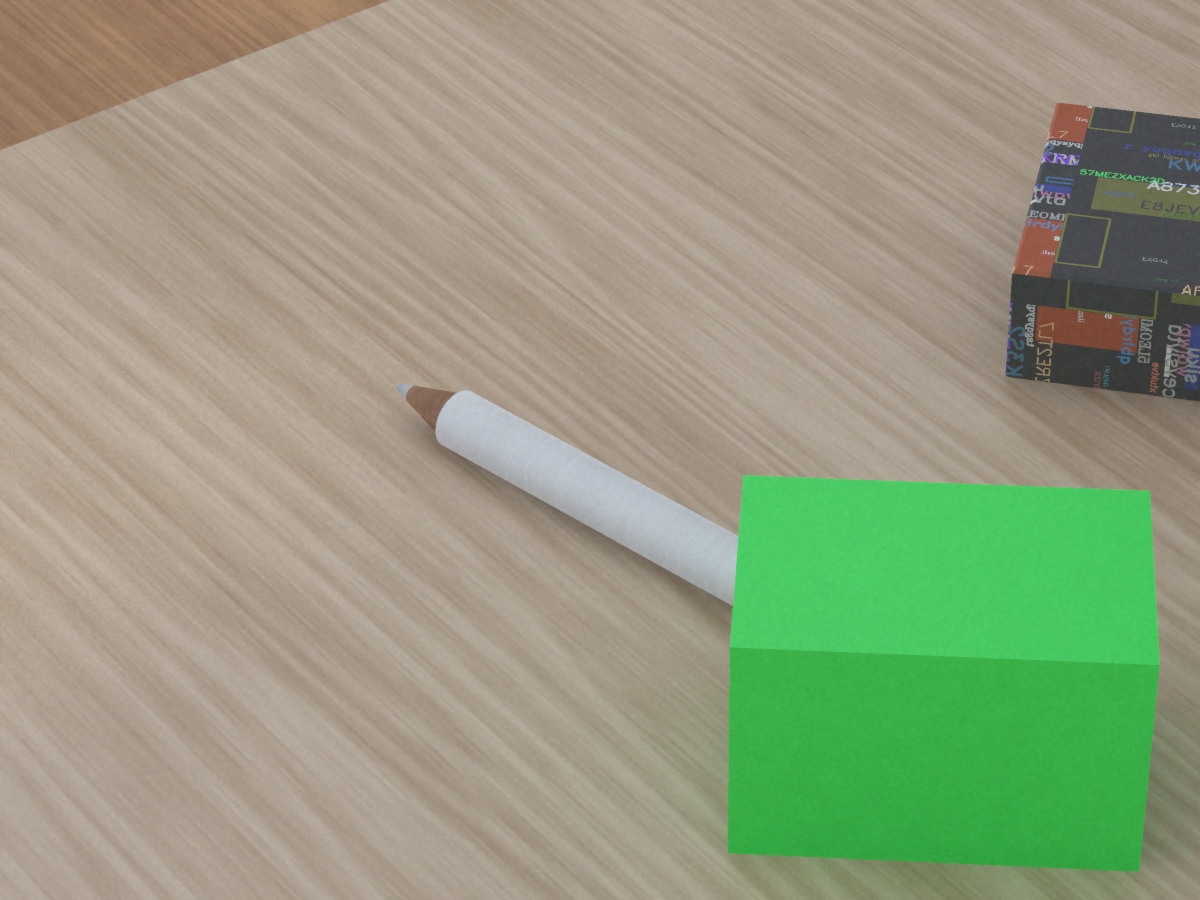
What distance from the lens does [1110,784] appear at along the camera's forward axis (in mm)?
728

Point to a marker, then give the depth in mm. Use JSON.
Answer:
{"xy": [581, 487], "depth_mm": 819}

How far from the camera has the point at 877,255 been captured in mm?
905

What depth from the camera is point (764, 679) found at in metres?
0.719

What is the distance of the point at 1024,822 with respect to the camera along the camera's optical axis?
0.736m

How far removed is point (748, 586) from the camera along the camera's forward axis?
0.729m

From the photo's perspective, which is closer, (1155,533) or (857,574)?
(857,574)

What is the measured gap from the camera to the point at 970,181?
92.9cm

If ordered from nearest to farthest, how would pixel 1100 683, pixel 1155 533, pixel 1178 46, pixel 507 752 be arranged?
pixel 1100 683, pixel 507 752, pixel 1155 533, pixel 1178 46

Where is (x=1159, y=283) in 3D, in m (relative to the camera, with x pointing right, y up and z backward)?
(0.121, 0.036, -0.844)

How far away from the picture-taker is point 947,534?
74.0 centimetres

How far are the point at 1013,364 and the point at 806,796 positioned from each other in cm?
16.2

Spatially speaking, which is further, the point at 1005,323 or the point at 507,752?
the point at 1005,323

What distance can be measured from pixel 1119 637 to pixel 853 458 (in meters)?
0.139

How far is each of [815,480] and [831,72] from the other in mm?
237

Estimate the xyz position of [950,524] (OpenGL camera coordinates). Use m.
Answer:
(0.067, -0.014, -0.743)

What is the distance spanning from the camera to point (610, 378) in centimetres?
86.9

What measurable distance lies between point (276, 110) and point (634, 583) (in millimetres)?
204
